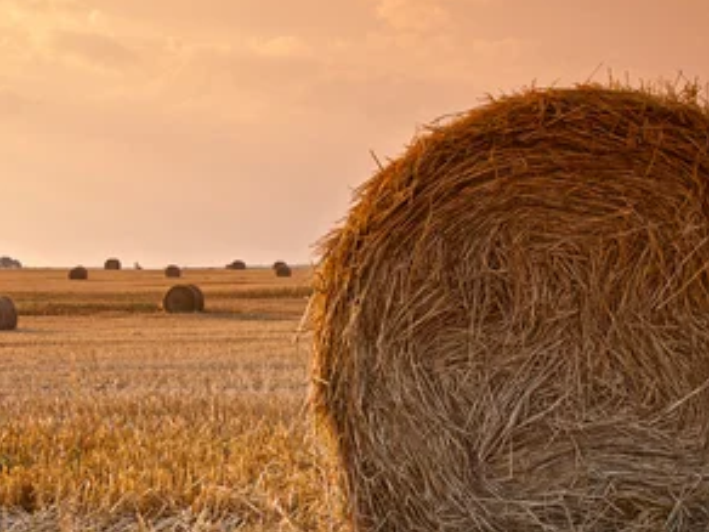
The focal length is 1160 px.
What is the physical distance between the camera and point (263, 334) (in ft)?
68.8

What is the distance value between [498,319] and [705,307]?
96 centimetres

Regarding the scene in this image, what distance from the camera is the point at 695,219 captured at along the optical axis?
5423 mm

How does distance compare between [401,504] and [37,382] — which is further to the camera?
[37,382]

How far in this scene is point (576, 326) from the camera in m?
5.55

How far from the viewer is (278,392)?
398 inches

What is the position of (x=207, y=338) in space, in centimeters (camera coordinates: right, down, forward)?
(-248, 123, 1955)

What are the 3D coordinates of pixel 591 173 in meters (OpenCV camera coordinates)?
(1.11, -0.43, 5.53)

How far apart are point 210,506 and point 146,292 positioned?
3227 cm

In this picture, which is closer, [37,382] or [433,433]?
[433,433]

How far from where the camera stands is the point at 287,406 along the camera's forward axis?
9033 millimetres

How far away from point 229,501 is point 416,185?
187 centimetres

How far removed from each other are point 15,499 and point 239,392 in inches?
160

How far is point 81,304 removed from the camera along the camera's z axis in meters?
32.8

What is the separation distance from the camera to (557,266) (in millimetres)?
5527

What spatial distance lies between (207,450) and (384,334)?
6.35 feet

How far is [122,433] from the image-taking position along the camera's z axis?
769 cm

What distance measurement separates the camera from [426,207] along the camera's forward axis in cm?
551

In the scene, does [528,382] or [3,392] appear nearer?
[528,382]

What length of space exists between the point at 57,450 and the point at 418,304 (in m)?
2.94

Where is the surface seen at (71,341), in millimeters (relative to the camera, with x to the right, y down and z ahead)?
(-4877, 1299, 19892)
